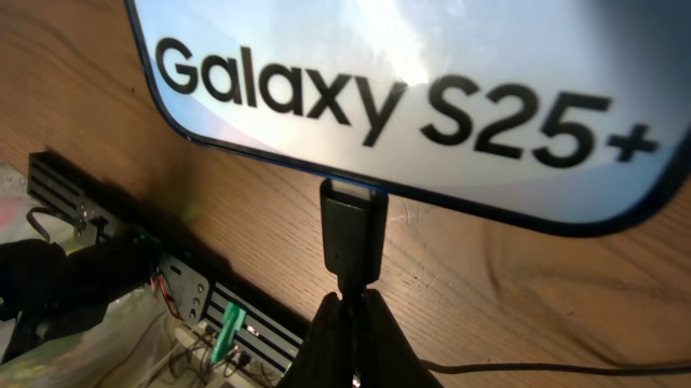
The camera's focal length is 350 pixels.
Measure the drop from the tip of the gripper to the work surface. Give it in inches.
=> 8.1 in.
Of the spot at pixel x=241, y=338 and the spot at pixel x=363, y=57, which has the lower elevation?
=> The spot at pixel x=241, y=338.
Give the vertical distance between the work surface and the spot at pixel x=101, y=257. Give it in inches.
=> 2.8 in.
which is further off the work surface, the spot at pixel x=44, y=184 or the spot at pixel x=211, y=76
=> The spot at pixel x=211, y=76.
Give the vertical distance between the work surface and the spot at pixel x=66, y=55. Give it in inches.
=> 0.0 in.
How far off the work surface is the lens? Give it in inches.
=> 11.2 in.
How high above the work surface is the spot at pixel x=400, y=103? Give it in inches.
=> 9.4 in.
